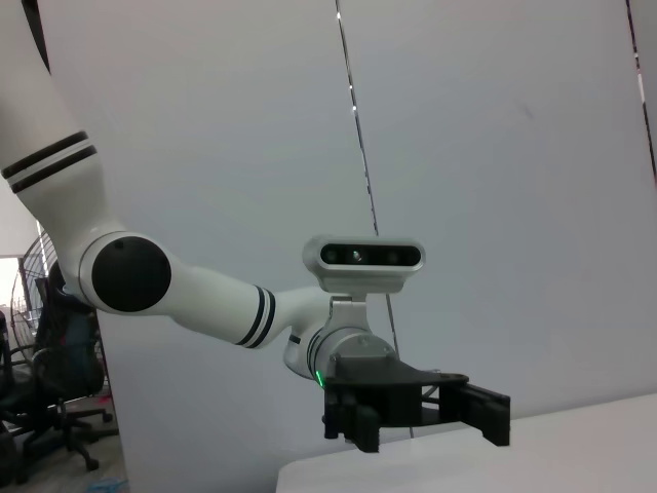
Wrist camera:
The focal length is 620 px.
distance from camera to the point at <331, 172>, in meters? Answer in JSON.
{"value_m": 0.796}

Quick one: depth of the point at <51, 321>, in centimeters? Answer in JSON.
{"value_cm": 224.2}

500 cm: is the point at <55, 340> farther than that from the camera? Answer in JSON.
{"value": false}

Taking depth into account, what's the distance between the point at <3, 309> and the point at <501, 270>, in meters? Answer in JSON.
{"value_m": 2.277}

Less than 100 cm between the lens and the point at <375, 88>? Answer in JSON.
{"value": true}

